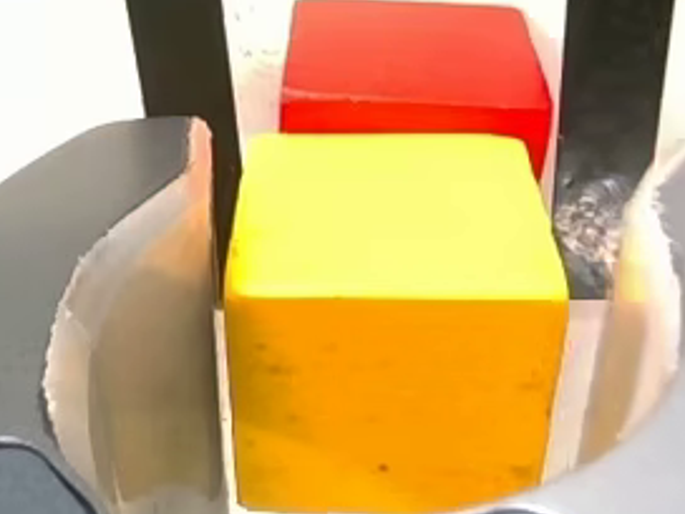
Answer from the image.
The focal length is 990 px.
Give the pixel coordinates of the yellow cube.
=> (396, 318)
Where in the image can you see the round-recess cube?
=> Round-recess cube not found.
what depth is the red cube @ (414, 66) at
Roughly is fine. Spell it out.
=> Six inches.
